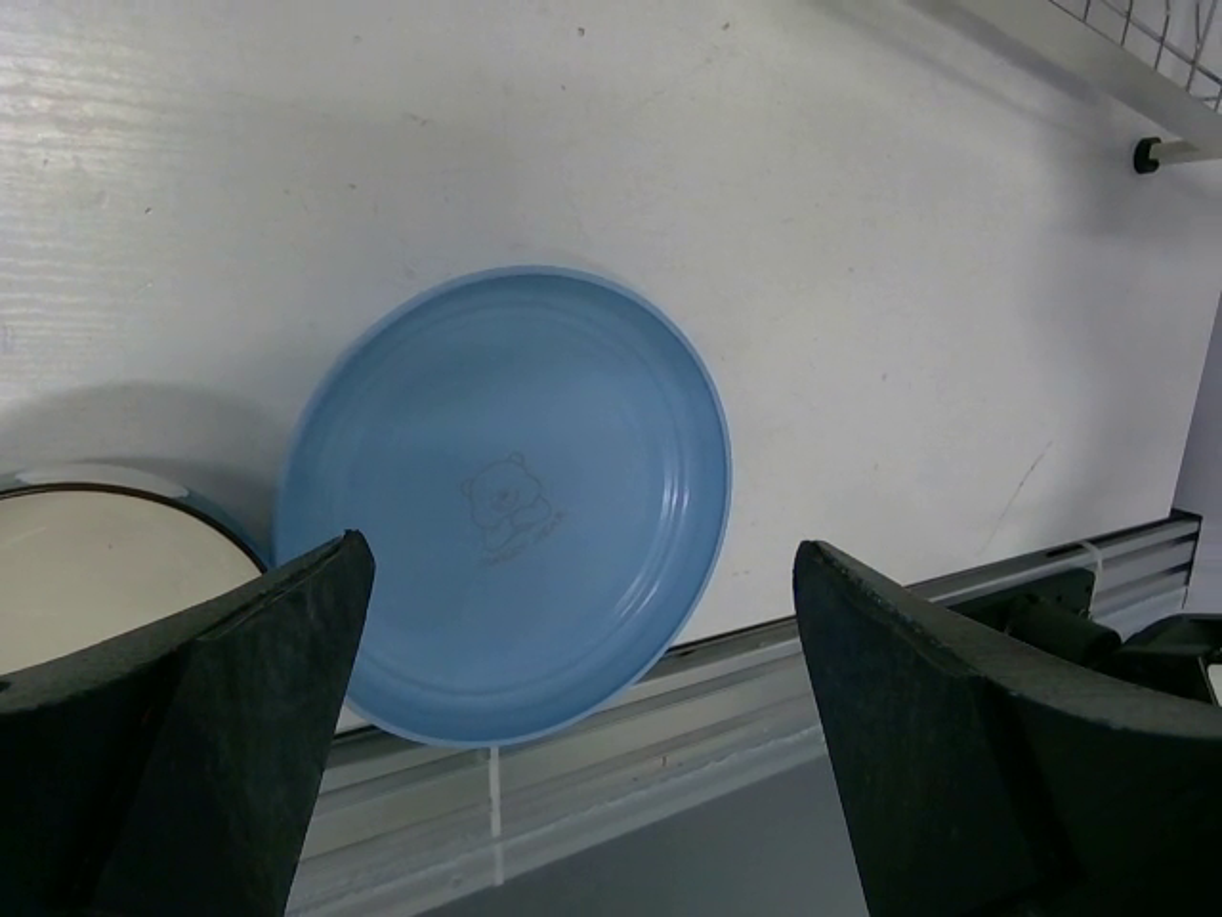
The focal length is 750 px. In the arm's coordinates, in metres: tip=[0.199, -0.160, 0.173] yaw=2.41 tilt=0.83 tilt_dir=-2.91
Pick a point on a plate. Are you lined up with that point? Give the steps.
Plate: at (520, 438)
Going straight down, the gripper lands at: (373, 425)
Gap right in the image ~ 0.062 m
Gap up in the image ~ -0.012 m
Image right, in the arm's axes = (cos(yaw), sin(yaw)) = (cos(2.41), sin(2.41)) = (-0.744, 0.668)
Image up, in the arm's axes = (-sin(yaw), cos(yaw)) = (-0.668, -0.744)
Move = gap right * image right + gap up * image up = 0.062 * (-0.744, 0.668) + (-0.012) * (-0.668, -0.744) = (-0.038, 0.050) m
Goal = tip + move = (0.199, -0.160) + (-0.038, 0.050) = (0.161, -0.110) m
Length of the move = sqrt((-0.038)**2 + 0.050**2) = 0.063 m
Lined up (within 0.02 m)? 0.063 >= 0.02, so no
